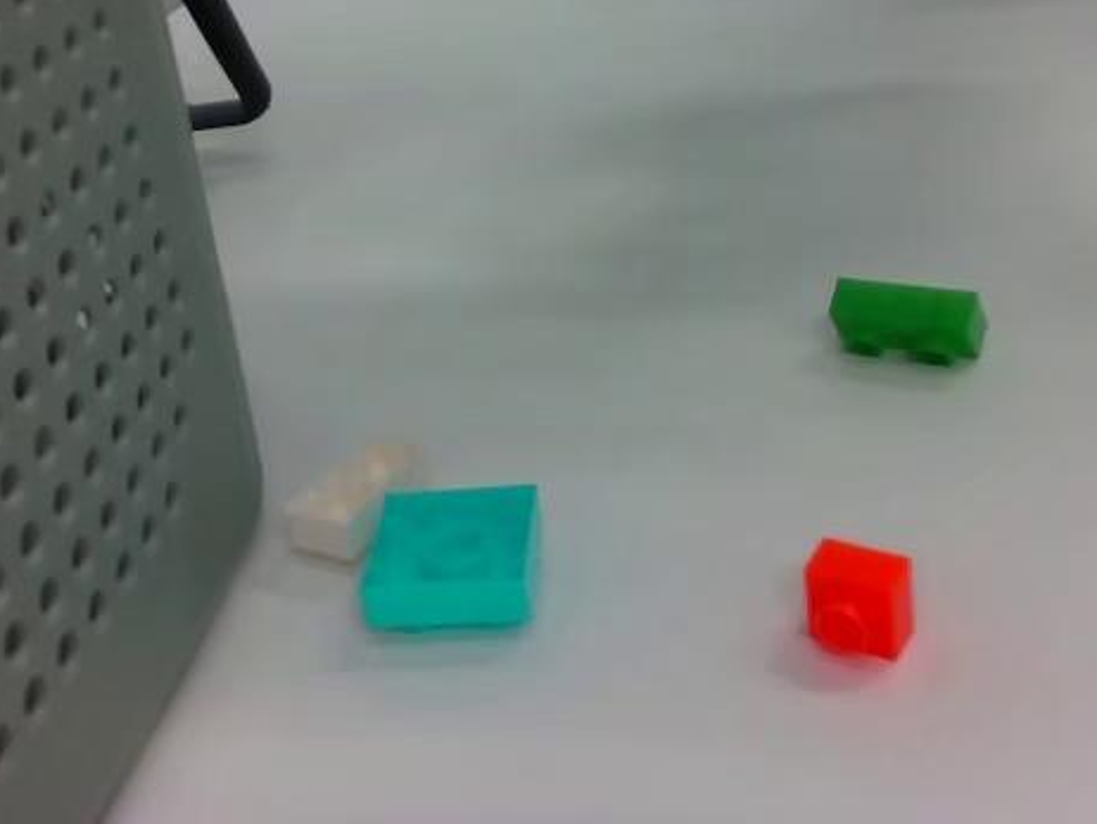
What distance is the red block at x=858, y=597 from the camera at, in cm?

24.8 centimetres.

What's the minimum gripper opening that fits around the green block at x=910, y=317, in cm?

1.7 centimetres.

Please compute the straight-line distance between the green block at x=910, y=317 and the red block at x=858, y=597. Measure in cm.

10.1 centimetres.

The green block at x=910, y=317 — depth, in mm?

331 millimetres.

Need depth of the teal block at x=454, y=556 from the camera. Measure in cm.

27.9 centimetres.

